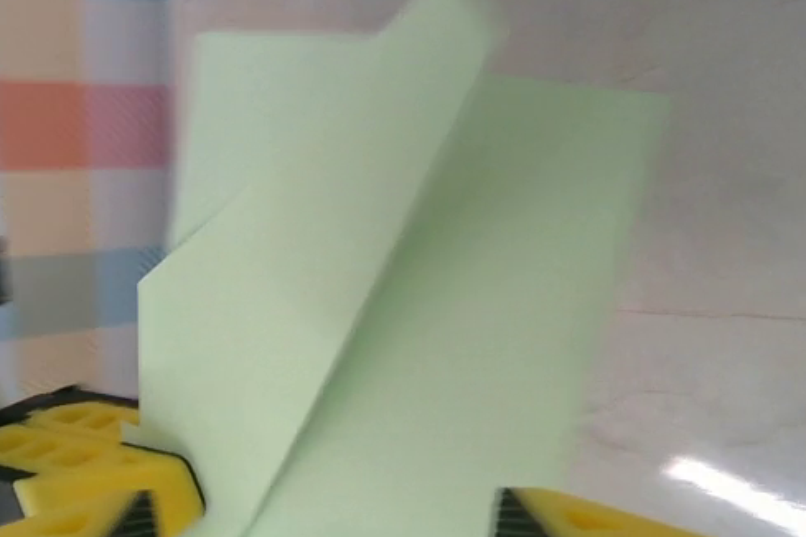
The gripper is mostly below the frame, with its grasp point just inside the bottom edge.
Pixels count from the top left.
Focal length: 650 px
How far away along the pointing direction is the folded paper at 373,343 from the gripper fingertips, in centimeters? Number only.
4.9

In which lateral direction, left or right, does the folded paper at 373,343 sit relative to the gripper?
right

